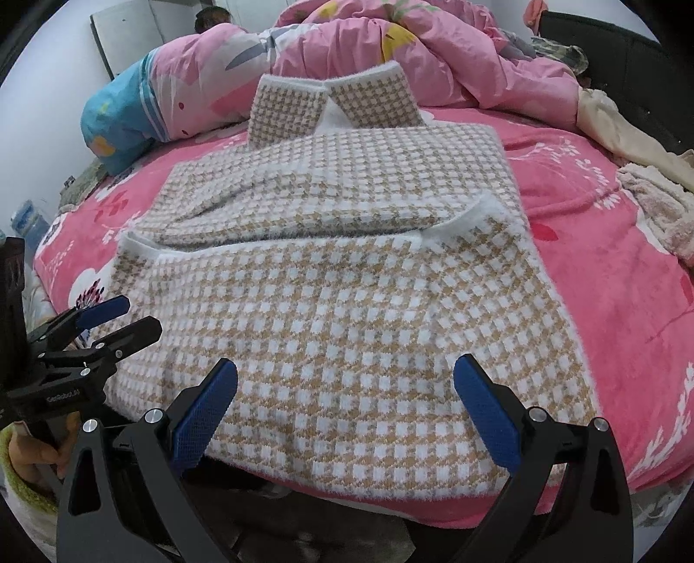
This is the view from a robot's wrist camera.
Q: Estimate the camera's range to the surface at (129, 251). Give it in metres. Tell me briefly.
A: The surface at (129, 251) sits 0.225 metres from the camera.
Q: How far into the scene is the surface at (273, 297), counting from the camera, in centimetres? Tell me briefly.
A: The distance from the camera to the surface at (273, 297) is 17.2 centimetres.
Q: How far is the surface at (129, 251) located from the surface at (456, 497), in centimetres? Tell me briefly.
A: As the crow flies, the surface at (129, 251) to the surface at (456, 497) is 36.5 centimetres.
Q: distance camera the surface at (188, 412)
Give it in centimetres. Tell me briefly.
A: From the lens, the surface at (188, 412) is about 7.0 centimetres away.
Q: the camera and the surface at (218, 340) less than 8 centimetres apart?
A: No.
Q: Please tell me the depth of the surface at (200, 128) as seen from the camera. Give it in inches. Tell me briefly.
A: The z-distance from the camera to the surface at (200, 128) is 20.2 inches.
